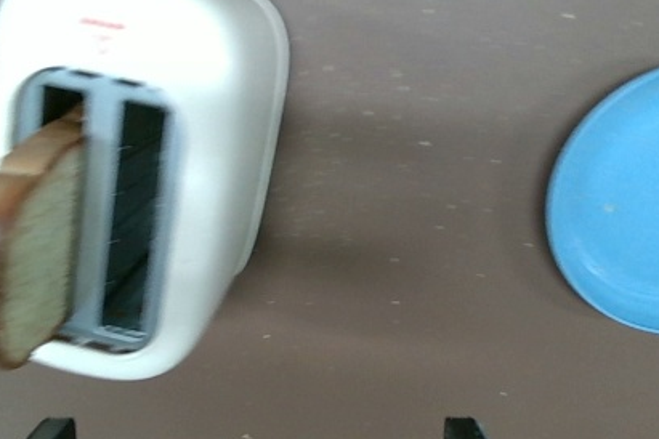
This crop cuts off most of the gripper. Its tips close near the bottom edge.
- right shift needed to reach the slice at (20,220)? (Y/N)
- N
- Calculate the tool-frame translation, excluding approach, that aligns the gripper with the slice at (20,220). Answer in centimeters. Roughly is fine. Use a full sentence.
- The alignment correction needed for the slice at (20,220) in the gripper's frame is 11 centimeters left and 4 centimeters up.
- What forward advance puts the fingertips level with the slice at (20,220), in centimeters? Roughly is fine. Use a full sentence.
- The remaining forward travel before the fingers are even with the slice at (20,220) is 10 centimeters.
